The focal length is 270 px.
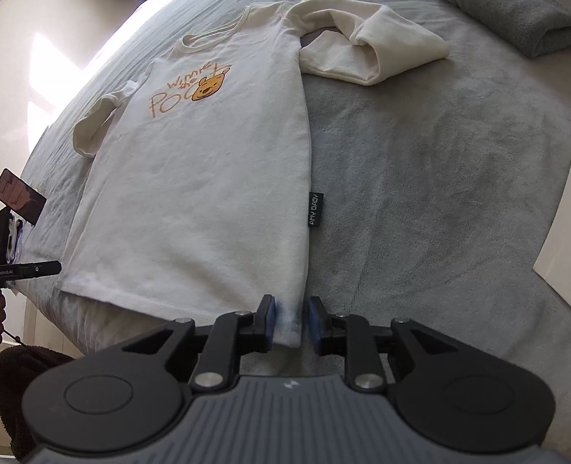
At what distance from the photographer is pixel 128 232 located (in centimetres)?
25.0

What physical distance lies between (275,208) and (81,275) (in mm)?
260

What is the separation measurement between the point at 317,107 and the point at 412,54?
0.337 feet

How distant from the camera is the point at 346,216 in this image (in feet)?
0.570

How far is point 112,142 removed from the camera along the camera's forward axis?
0.341 metres

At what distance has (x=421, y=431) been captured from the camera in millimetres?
37

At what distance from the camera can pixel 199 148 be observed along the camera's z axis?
253mm

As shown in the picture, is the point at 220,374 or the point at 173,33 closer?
the point at 220,374

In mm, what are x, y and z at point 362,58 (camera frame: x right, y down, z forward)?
(74, -170, 220)

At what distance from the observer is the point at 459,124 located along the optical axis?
0.534ft

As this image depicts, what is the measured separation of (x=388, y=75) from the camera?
190mm

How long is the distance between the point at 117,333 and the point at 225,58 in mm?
356

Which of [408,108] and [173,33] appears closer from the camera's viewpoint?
[408,108]

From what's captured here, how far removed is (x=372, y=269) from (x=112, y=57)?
3.740 ft

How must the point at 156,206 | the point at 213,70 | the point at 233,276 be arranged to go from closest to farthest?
1. the point at 233,276
2. the point at 156,206
3. the point at 213,70

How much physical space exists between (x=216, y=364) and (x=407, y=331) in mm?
59

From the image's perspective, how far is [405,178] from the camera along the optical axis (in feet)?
0.546

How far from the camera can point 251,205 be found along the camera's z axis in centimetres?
20.0

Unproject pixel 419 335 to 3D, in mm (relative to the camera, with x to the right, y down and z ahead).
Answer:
(44, 34, 77)

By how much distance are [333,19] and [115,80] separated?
0.586m

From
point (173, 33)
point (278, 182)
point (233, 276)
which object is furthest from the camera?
point (173, 33)

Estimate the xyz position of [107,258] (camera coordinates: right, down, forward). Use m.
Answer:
(-0.194, 0.028, 0.251)

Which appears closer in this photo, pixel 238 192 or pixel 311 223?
pixel 311 223
